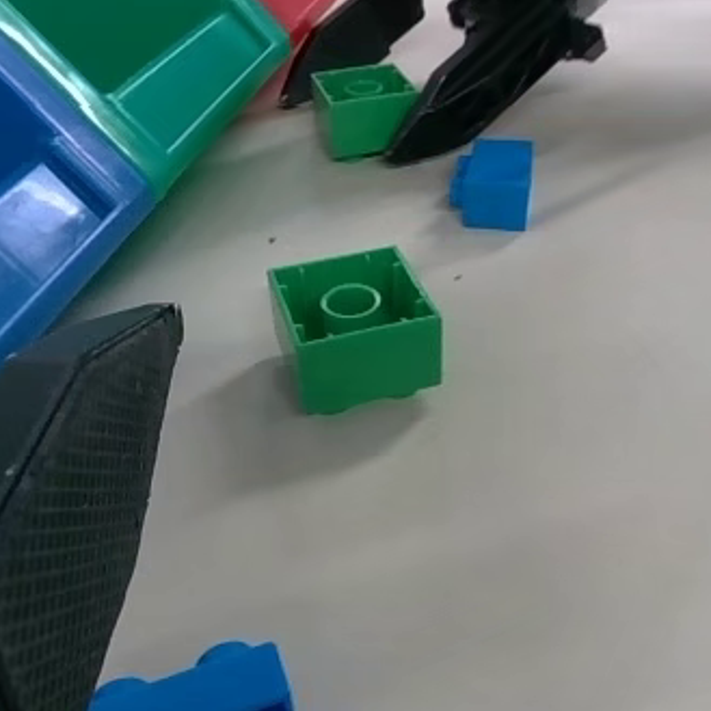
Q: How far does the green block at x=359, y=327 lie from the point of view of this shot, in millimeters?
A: 189 millimeters from the camera.
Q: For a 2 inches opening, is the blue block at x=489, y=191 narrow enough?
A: Yes.
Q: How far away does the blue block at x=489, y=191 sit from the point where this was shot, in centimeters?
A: It's about 25.4 centimeters away.
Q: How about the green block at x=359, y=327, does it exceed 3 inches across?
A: No.
